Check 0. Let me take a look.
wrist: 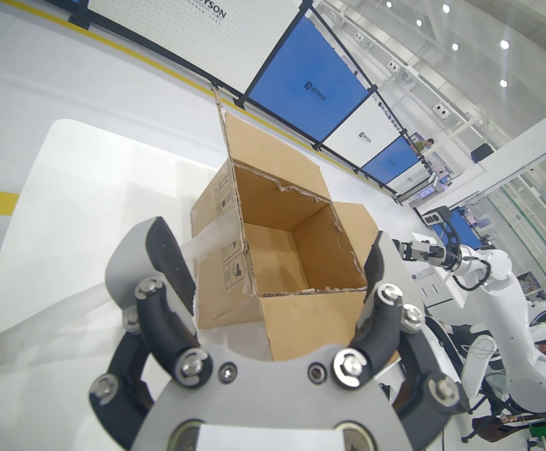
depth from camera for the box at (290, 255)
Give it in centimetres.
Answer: 56.6 centimeters.
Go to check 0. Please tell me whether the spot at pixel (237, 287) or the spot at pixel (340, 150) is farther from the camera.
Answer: The spot at pixel (340, 150).
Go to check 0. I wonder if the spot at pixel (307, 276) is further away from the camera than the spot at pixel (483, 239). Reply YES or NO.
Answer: NO.
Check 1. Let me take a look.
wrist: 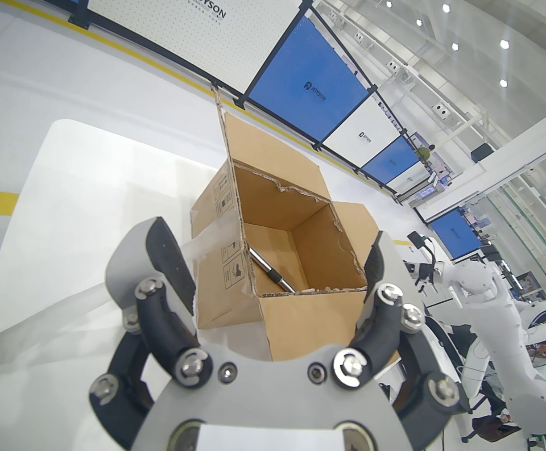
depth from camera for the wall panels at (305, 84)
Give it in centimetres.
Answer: 239.8 centimeters.
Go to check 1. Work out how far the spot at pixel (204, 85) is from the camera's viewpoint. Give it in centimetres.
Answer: 207.5 centimeters.
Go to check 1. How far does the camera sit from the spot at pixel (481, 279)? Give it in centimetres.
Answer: 50.4 centimeters.
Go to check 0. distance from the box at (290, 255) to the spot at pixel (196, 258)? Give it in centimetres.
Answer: 26.5 centimeters.
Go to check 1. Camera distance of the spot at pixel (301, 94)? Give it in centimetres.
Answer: 248.7 centimeters.
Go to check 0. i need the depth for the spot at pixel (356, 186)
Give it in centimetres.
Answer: 360.1 centimeters.
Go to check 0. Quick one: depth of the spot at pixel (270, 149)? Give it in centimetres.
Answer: 44.4 centimeters.
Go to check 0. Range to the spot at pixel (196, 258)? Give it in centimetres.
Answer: 37.4 centimeters.
